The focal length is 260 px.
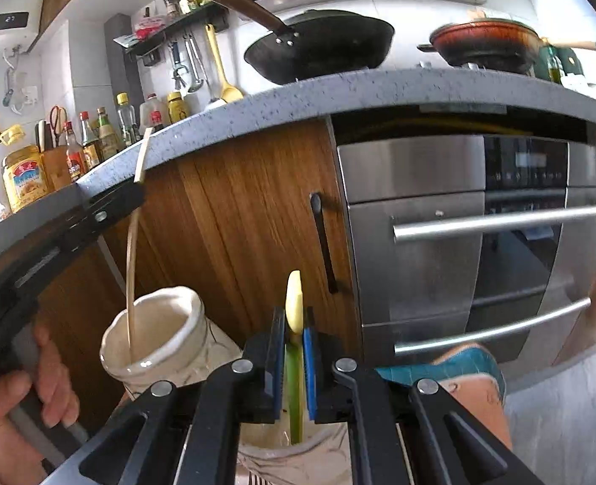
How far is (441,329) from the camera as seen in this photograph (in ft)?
1.32

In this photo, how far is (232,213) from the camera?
0.36 m

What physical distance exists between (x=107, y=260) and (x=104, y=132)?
1.670 ft

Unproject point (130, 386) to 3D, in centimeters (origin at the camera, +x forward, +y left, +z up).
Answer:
(11.6, 10.2, -8.7)

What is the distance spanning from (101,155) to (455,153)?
34.16 inches

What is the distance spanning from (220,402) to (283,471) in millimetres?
87

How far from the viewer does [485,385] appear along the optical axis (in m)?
0.18

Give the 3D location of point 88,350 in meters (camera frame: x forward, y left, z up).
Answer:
(0.343, 0.401, -0.201)

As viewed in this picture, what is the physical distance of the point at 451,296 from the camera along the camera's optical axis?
0.37 m

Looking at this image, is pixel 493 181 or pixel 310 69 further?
pixel 310 69

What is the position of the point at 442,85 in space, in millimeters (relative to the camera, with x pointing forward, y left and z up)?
(219, -161, 176)

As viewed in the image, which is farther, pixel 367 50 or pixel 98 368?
pixel 367 50

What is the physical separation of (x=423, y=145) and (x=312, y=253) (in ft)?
0.69

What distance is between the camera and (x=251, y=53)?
1.475 feet

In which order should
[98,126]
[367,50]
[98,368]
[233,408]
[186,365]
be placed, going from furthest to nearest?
[98,126], [367,50], [98,368], [186,365], [233,408]

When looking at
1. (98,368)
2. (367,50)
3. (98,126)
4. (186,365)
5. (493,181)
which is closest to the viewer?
(186,365)

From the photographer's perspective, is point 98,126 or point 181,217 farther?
point 98,126

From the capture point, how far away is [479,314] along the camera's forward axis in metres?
0.38

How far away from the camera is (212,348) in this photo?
0.15 metres

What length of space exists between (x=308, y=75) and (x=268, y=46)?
108 millimetres

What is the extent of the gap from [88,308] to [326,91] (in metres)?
0.54

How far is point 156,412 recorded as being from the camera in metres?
0.05

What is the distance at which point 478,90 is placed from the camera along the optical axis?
209 millimetres
